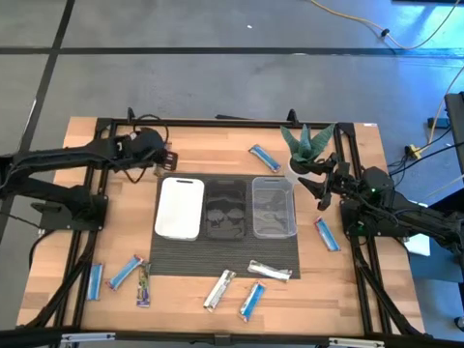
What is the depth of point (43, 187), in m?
0.804
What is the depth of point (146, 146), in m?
0.781
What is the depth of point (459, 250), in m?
0.868
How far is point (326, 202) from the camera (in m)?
0.835
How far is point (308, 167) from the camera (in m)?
0.929
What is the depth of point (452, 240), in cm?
85.4
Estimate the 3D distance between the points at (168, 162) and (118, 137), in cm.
16.1
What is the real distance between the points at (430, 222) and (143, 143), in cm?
80.7
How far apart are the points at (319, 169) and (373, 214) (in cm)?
20.4
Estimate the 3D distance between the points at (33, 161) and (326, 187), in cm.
75.4
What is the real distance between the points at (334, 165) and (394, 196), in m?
0.181
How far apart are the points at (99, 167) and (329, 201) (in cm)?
60.6
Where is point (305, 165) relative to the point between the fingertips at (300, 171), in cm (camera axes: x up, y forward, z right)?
1.7, 0.8, 2.0
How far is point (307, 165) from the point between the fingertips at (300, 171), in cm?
3.1
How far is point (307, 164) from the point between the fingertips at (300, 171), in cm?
3.2
